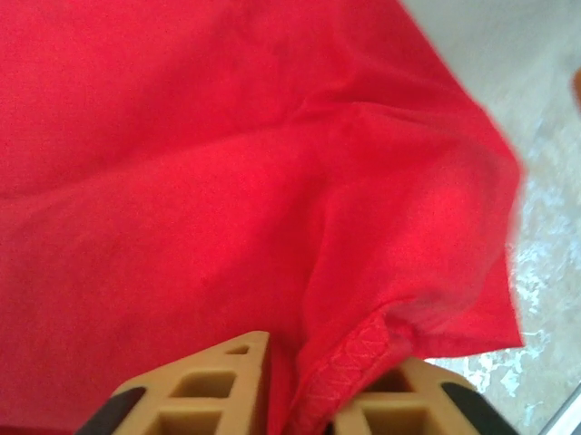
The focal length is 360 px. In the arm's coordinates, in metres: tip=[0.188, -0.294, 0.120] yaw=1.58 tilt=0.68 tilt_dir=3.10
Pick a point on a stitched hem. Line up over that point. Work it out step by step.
Stitched hem: pixel (355, 358)
Going straight down, the gripper lands at: (282, 320)
Gap right in the image ≈ 0.012 m
Gap up in the image ≈ 0.001 m
Image right, in the arm's axes = (cos(yaw), sin(yaw)) = (cos(1.58), sin(1.58)) = (-0.009, 1.000)
Image up, in the arm's axes = (-sin(yaw), cos(yaw)) = (-1.000, -0.009)
Move = gap right × image right + gap up × image up = 0.012 × (-0.009, 1.000) + 0.001 × (-1.000, -0.009) = (-0.001, 0.012) m
Goal = tip + move = (0.188, -0.294) + (-0.001, 0.012) = (0.187, -0.282) m
Distance to move = √((-0.001)² + 0.012²) = 0.012 m
Already lined up (within 0.02 m)? 0.012 < 0.02, so yes
